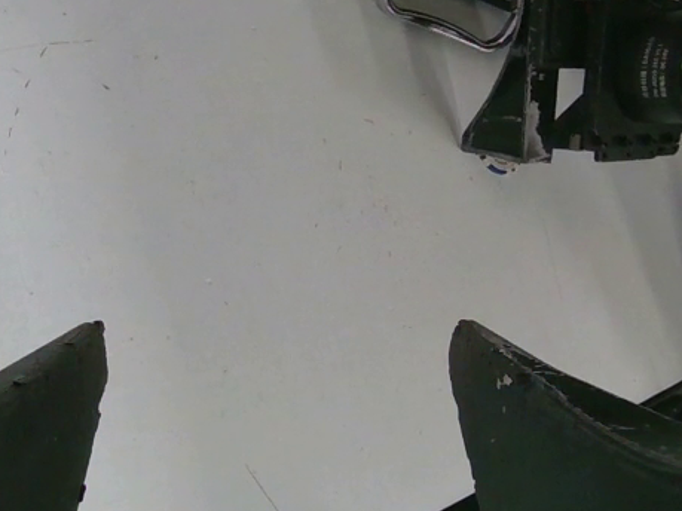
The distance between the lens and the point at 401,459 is 38.7 centimetres.
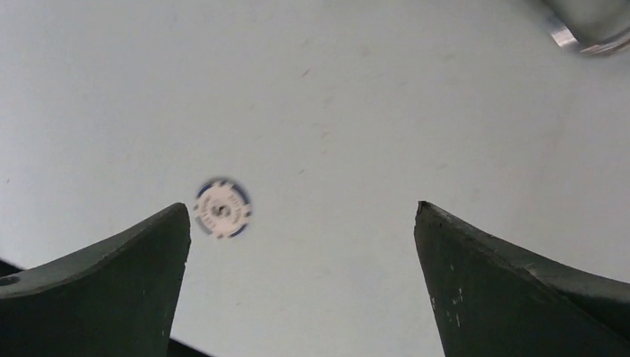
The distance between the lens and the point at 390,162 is 24.2 centimetres.
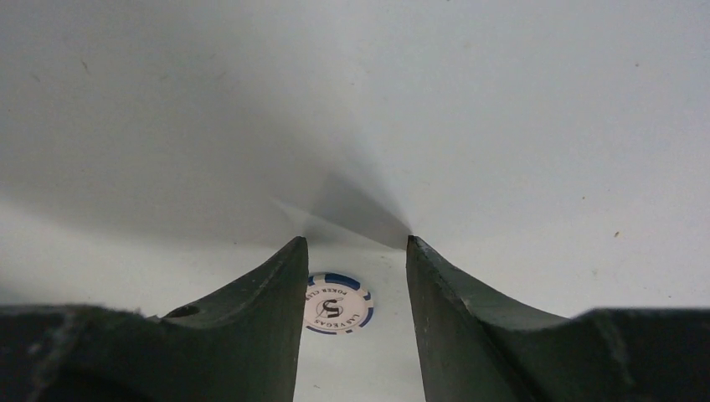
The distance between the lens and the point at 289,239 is 15.2 centimetres.
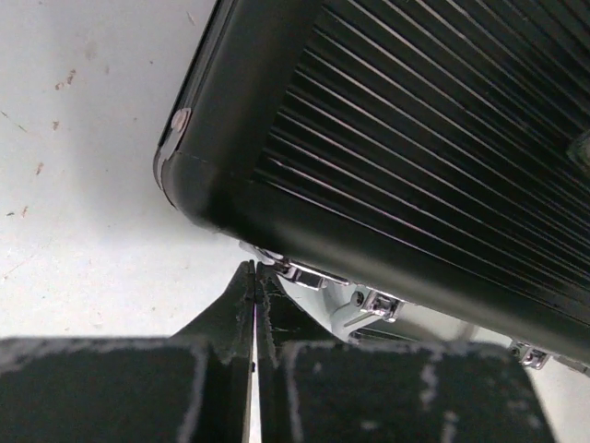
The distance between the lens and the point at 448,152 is 11.2 centimetres.
